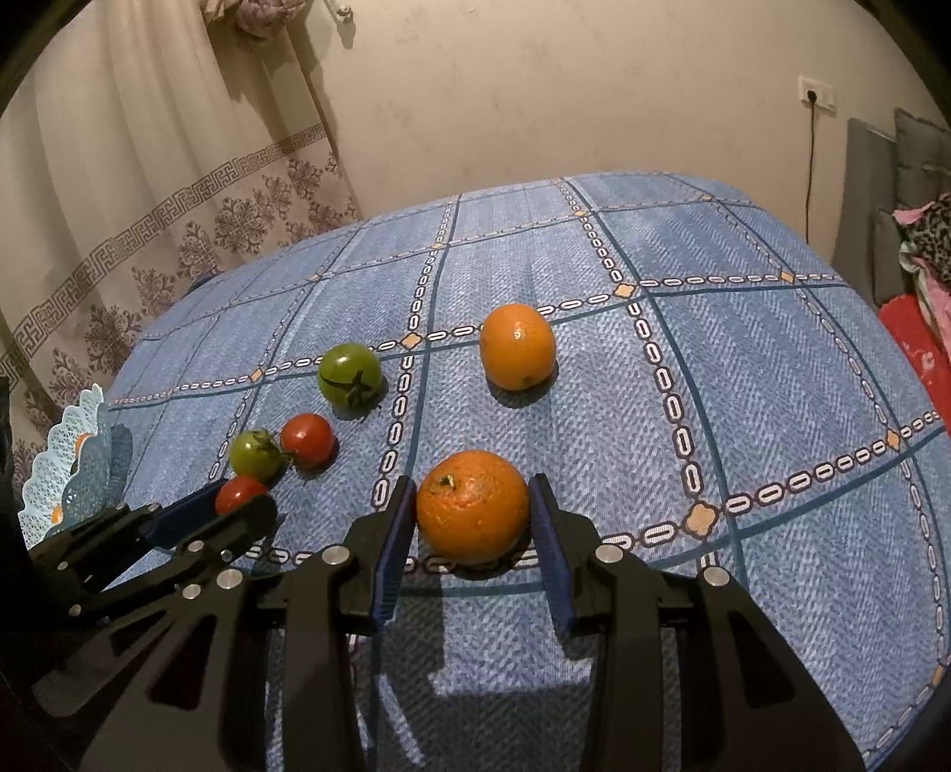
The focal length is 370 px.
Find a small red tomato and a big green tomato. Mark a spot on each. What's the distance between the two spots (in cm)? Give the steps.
Small red tomato: pixel (305, 435), depth ≈ 15.5 cm
Big green tomato: pixel (348, 373), depth ≈ 17.0 cm
Difference across the image ≈ 3.3 cm
Depth difference = 17.0 − 15.5 = 1.5 cm
Distance = √(difference across the image² + depth difference²) = √(3.3² + 1.5²) = 3.6 cm
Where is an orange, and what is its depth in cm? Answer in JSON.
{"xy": [474, 499], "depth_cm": 10.5}
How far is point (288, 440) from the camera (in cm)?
15.5
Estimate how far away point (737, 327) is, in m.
0.149
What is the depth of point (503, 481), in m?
0.110
